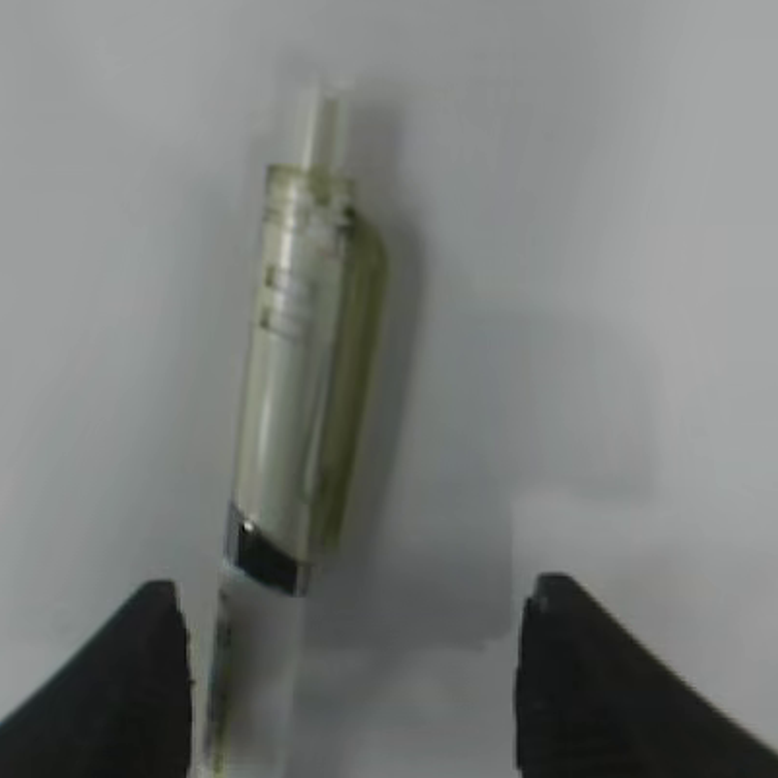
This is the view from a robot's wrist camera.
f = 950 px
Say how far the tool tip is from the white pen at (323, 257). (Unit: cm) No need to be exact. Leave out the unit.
4
